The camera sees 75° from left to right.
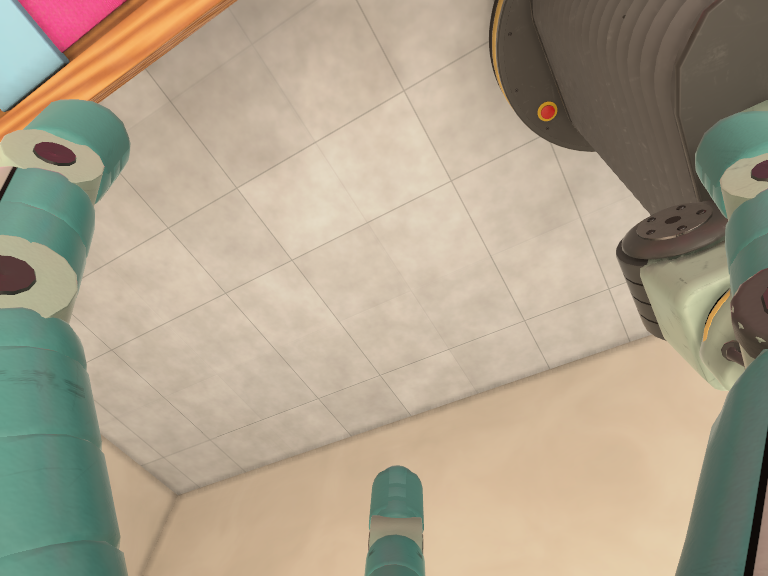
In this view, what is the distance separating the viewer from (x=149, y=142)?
161.7 centimetres

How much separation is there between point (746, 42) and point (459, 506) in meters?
1.66

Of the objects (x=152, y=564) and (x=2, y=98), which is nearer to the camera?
(x=2, y=98)

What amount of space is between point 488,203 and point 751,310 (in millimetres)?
1643

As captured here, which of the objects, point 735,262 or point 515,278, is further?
point 515,278

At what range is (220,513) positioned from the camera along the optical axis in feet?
7.95

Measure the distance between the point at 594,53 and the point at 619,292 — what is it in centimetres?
127.2

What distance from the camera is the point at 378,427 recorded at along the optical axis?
2.31 m

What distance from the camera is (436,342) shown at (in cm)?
200.5

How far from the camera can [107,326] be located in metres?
2.07

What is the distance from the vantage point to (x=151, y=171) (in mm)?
1673

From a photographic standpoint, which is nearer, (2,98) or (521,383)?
(2,98)

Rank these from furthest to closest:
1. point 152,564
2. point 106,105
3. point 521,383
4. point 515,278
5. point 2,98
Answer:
point 152,564, point 521,383, point 515,278, point 106,105, point 2,98

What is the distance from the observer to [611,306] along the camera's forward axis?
185.4 centimetres

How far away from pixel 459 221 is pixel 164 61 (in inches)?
40.53

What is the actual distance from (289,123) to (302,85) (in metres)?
0.12

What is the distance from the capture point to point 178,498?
269.7 cm

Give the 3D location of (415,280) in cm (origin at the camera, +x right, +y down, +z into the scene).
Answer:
(11.6, -2.8, 184.7)

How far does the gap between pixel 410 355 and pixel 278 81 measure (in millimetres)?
1135

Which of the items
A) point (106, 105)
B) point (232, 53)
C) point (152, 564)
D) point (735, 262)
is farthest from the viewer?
point (152, 564)

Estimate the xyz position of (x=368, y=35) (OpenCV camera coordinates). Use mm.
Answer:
(-43, -706, 1401)

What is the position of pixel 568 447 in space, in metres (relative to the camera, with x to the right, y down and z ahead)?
(0.638, 0.551, 1.733)

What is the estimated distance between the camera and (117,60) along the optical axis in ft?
2.32
